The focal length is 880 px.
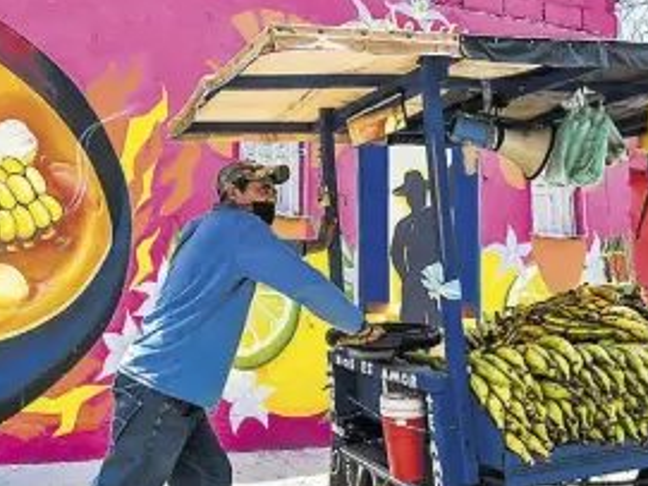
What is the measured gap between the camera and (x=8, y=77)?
637cm

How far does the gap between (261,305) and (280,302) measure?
0.18 meters

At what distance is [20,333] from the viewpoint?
626 cm

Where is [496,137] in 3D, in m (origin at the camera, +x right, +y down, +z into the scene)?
(0.81, -0.50, 4.44)

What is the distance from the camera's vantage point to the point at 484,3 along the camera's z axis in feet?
30.1

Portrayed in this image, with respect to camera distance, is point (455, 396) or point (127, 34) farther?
point (127, 34)

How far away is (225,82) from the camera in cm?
403

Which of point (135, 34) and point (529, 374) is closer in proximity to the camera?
point (529, 374)

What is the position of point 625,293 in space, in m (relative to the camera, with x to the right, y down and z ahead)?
(1.52, 0.26, 4.84)

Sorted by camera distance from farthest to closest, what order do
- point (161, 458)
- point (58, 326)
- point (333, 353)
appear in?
1. point (58, 326)
2. point (333, 353)
3. point (161, 458)

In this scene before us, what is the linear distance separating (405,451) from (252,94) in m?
1.92

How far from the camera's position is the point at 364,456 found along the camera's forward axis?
412cm

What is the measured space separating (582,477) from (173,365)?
5.39ft

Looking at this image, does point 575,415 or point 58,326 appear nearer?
point 575,415

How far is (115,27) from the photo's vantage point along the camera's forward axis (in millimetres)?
6927

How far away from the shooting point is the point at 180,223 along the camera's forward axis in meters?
7.10

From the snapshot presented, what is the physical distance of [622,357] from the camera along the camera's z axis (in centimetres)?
388

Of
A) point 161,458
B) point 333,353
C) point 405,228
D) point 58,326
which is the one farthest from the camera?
point 405,228

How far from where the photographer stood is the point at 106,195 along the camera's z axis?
22.0ft

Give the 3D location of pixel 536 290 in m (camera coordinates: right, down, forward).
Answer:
(2.05, 0.47, 9.10)

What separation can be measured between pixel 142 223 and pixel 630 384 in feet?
13.5

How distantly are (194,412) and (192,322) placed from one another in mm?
376

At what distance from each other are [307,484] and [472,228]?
111 inches
